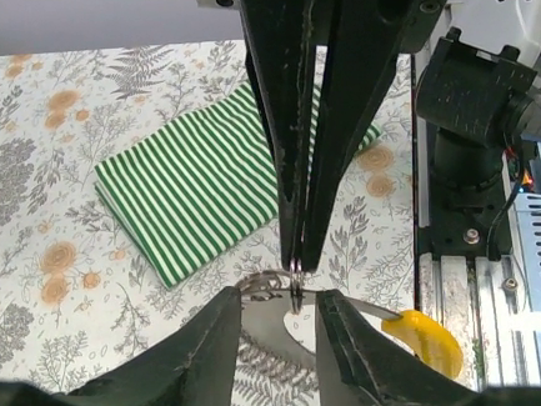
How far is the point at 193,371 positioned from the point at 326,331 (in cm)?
3.9

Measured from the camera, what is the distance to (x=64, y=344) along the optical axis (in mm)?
452

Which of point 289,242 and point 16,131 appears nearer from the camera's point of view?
point 289,242

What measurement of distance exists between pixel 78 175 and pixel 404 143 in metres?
0.386

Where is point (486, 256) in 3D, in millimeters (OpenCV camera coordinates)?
(196, 48, 430)

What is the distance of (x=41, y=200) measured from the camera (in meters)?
0.582

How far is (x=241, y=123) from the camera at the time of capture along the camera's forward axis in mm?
587

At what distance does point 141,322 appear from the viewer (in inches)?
17.79

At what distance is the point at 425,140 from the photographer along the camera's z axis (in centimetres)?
52.5

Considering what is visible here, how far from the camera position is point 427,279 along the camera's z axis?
428mm

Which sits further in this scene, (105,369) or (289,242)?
(105,369)

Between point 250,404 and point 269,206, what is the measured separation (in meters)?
0.197

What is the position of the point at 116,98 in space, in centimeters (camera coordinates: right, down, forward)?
(-21.0, -14.3, 68.4)

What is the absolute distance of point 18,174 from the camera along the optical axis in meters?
0.620

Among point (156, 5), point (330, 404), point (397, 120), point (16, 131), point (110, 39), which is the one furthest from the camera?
point (110, 39)

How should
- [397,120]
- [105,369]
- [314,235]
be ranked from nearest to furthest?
[314,235], [105,369], [397,120]

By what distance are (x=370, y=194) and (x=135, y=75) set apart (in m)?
0.402

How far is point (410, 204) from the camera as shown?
48.3cm

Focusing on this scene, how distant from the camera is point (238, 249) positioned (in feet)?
1.594

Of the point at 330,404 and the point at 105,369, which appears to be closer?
the point at 330,404

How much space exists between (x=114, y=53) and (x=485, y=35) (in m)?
0.569

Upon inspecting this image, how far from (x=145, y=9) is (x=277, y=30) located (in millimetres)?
721

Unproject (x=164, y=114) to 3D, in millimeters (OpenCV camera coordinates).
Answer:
(-137, -114, 643)
